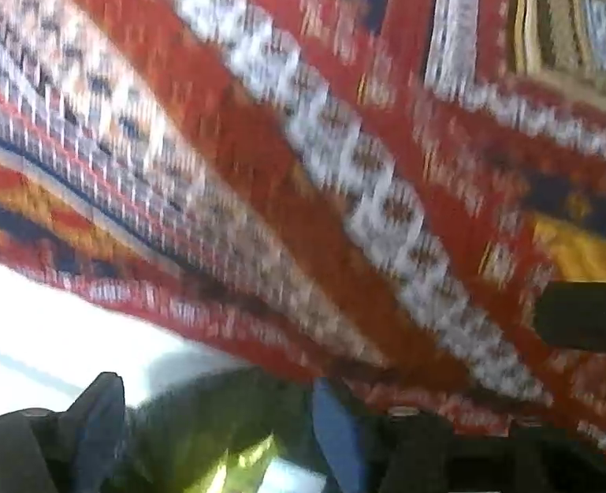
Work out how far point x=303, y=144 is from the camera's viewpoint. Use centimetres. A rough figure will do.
24
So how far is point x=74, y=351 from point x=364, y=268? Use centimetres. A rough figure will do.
45
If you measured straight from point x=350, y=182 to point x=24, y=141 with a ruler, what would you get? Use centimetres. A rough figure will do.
15
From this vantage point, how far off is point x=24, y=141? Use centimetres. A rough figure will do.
25
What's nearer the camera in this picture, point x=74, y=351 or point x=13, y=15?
point x=13, y=15
